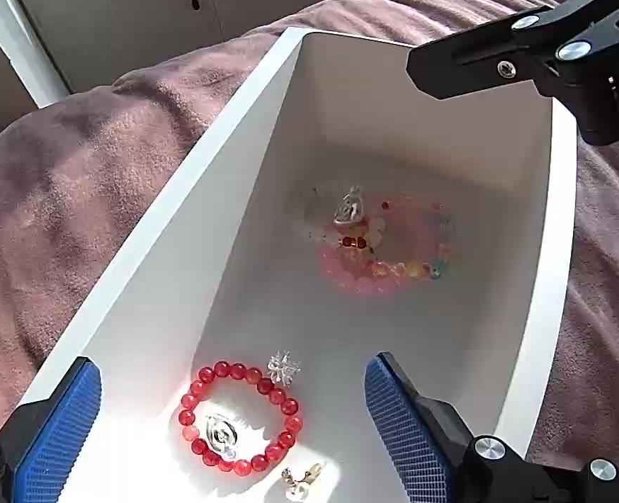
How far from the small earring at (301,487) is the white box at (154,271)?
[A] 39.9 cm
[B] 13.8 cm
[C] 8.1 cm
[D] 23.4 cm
B

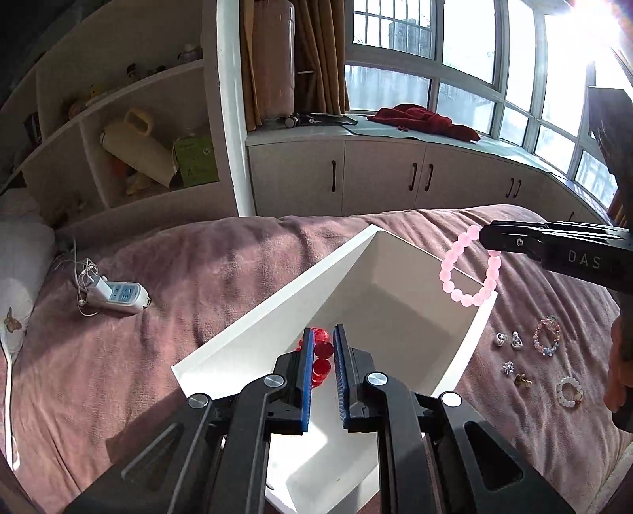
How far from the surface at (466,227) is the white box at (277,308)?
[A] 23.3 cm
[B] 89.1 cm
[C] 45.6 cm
C

